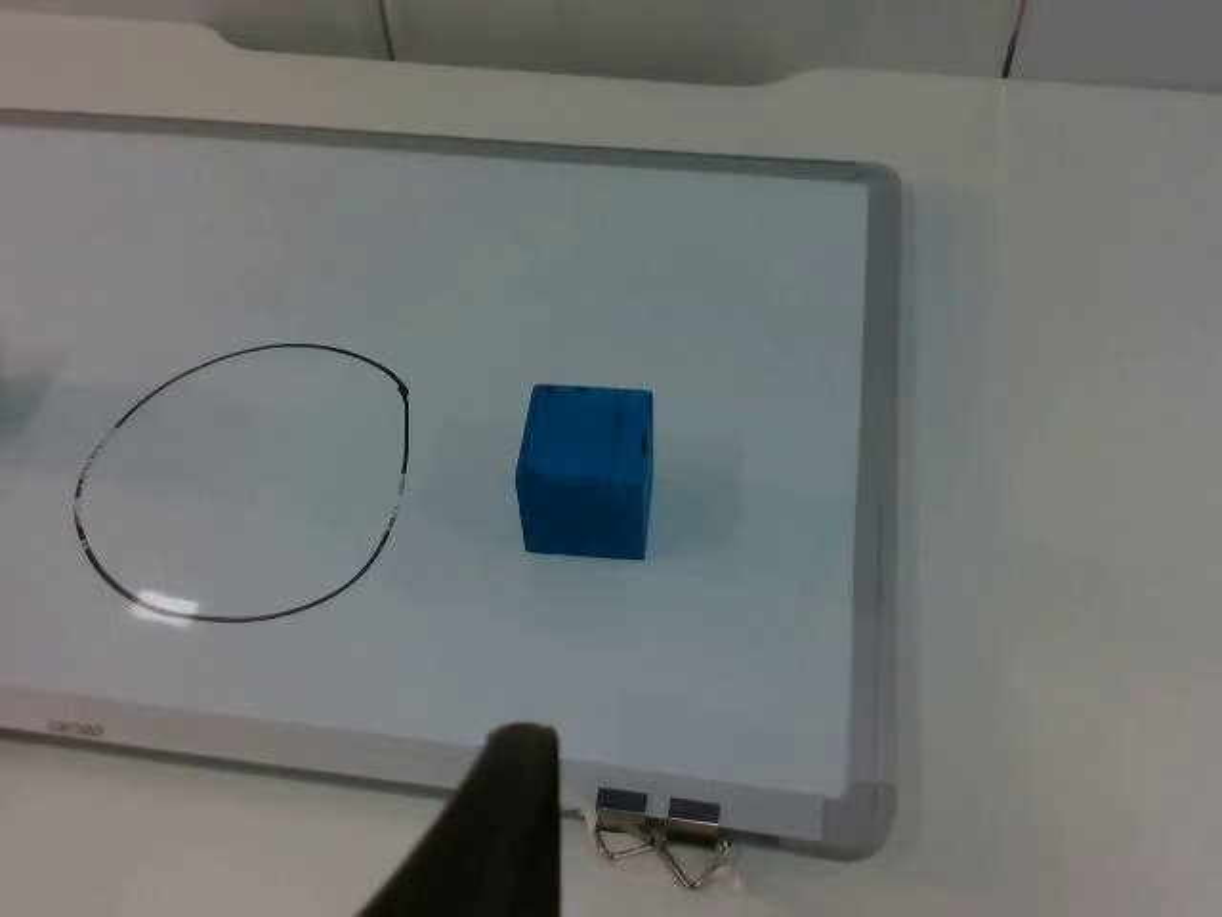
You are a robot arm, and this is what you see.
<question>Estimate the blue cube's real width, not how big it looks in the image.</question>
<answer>Roughly 0.050 m.</answer>
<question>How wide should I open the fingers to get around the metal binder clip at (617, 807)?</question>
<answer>Roughly 0.018 m.</answer>
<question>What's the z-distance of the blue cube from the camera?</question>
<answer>Roughly 0.440 m.</answer>
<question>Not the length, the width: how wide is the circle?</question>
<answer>Roughly 0.141 m.</answer>
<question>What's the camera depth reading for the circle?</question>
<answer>Roughly 0.495 m.</answer>
